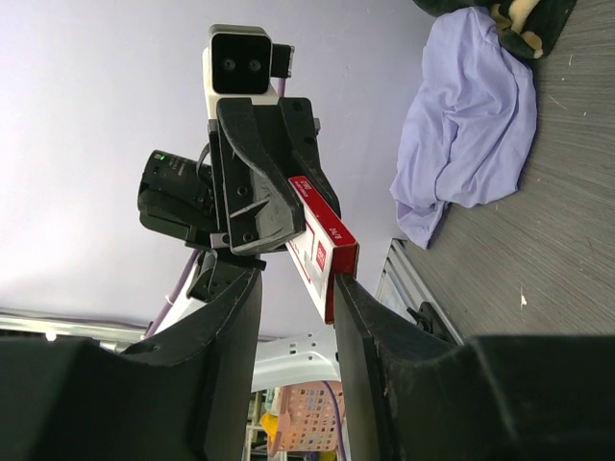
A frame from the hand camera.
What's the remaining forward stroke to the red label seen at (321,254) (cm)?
1.0 cm forward.

